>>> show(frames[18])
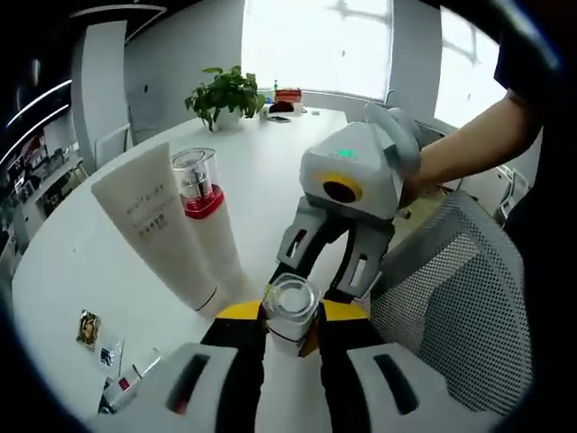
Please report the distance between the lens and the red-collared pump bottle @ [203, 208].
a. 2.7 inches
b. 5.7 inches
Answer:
b.
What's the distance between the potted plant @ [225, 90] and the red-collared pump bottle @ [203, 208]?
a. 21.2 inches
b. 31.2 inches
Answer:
b.
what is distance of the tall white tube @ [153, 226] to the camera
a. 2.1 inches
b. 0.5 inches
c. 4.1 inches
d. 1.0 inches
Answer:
c.
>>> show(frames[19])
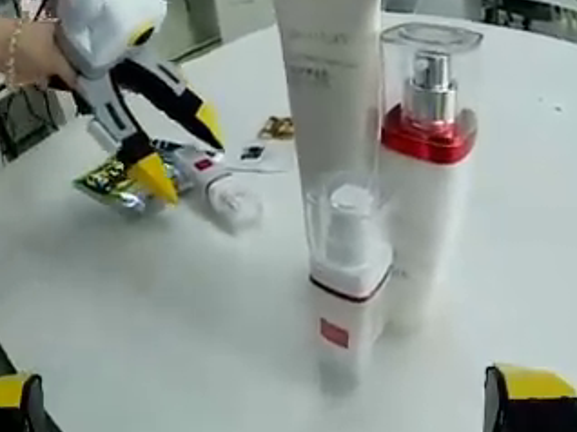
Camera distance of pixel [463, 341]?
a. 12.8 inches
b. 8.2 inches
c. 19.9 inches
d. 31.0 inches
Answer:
b.
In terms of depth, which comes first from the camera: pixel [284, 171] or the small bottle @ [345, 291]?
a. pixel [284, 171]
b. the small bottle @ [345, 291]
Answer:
b.
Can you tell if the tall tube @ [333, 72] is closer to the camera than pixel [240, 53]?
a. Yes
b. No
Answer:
a.
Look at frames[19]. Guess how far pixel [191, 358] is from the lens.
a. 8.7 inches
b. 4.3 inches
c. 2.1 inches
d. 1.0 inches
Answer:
a.
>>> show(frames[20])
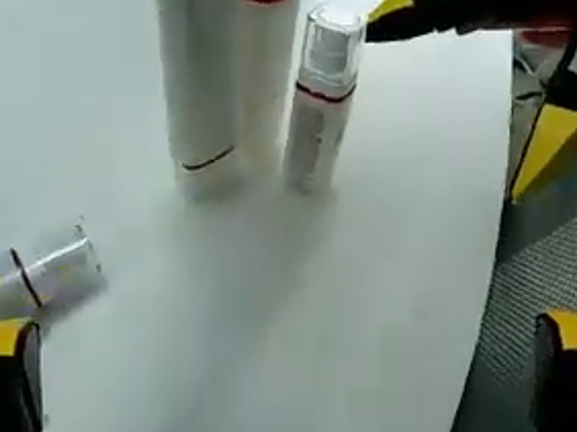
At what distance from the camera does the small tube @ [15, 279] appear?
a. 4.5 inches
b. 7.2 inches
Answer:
b.
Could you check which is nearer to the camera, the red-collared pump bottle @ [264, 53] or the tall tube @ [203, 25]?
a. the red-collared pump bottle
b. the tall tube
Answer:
b.
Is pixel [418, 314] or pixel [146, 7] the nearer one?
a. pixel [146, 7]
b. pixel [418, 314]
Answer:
b.
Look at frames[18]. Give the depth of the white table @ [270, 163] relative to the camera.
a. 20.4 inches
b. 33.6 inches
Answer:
a.
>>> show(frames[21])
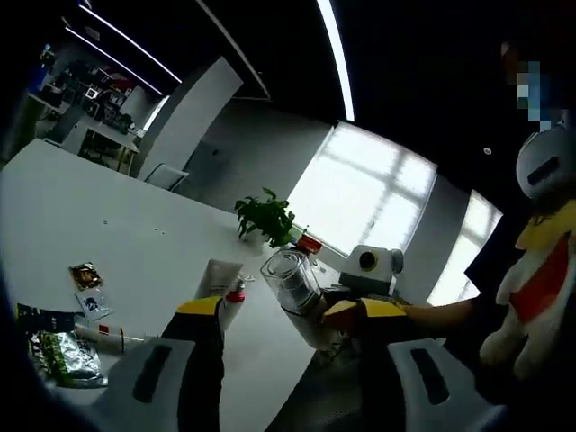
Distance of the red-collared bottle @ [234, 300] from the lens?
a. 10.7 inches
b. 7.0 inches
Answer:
a.
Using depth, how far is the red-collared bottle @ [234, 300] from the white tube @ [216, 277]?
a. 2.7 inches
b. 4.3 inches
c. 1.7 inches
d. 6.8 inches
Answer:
a.
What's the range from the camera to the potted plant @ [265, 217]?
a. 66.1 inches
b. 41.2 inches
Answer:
b.
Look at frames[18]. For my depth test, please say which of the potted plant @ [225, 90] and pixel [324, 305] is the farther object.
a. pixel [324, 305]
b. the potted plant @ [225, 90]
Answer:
b.
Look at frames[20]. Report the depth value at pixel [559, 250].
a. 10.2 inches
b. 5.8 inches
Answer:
a.
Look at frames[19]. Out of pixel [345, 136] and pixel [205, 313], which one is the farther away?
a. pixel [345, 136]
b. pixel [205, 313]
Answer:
b.
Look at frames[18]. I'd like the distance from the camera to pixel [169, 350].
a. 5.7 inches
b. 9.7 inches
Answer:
a.
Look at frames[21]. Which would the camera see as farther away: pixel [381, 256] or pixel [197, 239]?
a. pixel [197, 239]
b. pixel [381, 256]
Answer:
a.
